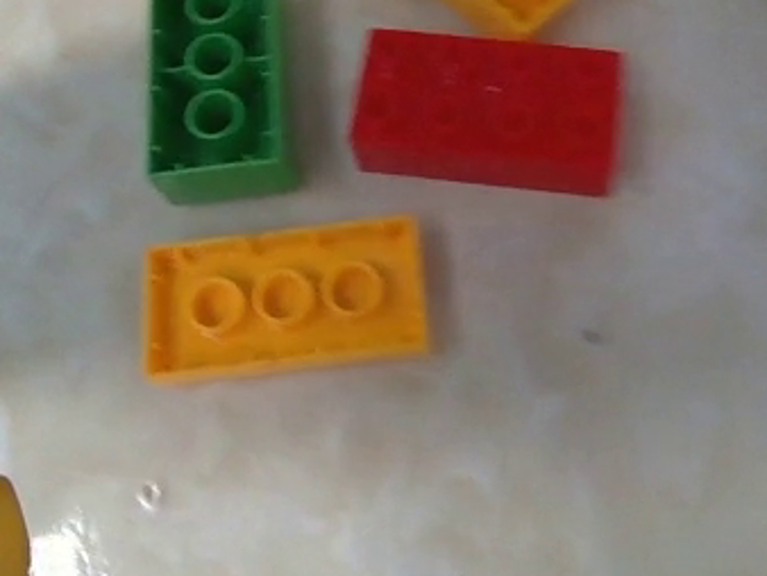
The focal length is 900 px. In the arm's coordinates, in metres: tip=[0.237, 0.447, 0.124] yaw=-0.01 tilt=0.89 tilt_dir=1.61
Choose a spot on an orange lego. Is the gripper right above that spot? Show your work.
Orange lego: at (307, 298)
Where the gripper would land: (489, 559)
Error right in the picture ≈ -0.041 m
Error up in the picture ≈ 0.055 m
Picture right, in the arm's axes = (cos(yaw), sin(yaw)) = (cos(-0.01), sin(-0.01)) = (1.000, -0.010)
Picture up, in the arm's axes = (-sin(yaw), cos(yaw)) = (0.010, 1.000)
Move = error right * picture right + error up * picture up = -0.041 * (1.000, -0.010) + 0.055 * (0.010, 1.000) = (-0.040, 0.055) m
Goal = tip + move = (0.237, 0.447) + (-0.040, 0.055) = (0.197, 0.502) m
Length of the move = sqrt((-0.040)^2 + 0.055^2) = 0.068 m
Lined up (within 0.02 m)? 0.068 >= 0.02, so no
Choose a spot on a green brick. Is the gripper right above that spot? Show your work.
Green brick: at (221, 141)
Where the gripper would land: (489, 559)
Error right in the picture ≈ -0.061 m
Error up in the picture ≈ 0.090 m
Picture right, in the arm's axes = (cos(yaw), sin(yaw)) = (cos(-0.01), sin(-0.01)) = (1.000, -0.010)
Picture up, in the arm's axes = (-sin(yaw), cos(yaw)) = (0.010, 1.000)
Move = error right * picture right + error up * picture up = -0.061 * (1.000, -0.010) + 0.090 * (0.010, 1.000) = (-0.060, 0.091) m
Goal = tip + move = (0.237, 0.447) + (-0.060, 0.091) = (0.177, 0.538) m
Length of the move = sqrt((-0.060)^2 + 0.091^2) = 0.109 m
Lined up (within 0.02 m)? 0.109 >= 0.02, so no
